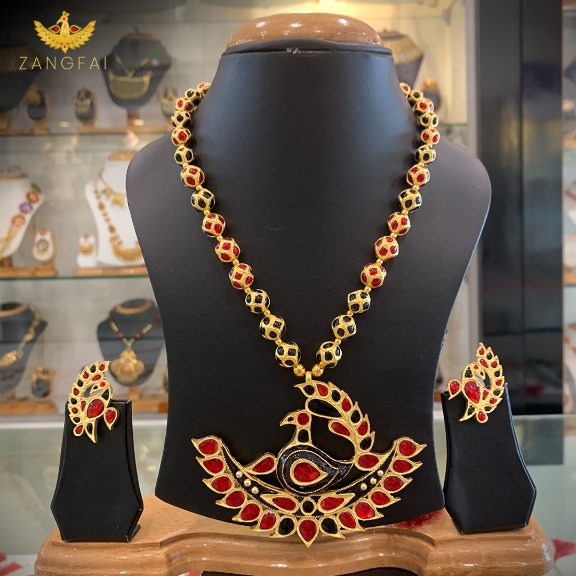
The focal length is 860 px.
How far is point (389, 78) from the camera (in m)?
0.447
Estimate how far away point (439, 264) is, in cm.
43.1
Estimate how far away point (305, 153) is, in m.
0.433
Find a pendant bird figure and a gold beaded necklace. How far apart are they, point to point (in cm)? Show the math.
Pendant bird figure: pixel (311, 473), depth: about 41.8 cm
Gold beaded necklace: pixel (324, 400), depth: about 41.9 cm
Difference in the image plane: about 3.6 cm
Depth difference = 41.9 - 41.8 = 0.1 cm
Straight-line distance = sqrt(difference in the image plane^2 + depth difference^2) = sqrt(3.6^2 + 0.1^2) = 3.6 cm
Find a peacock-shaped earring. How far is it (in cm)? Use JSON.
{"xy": [92, 401], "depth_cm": 43.4}
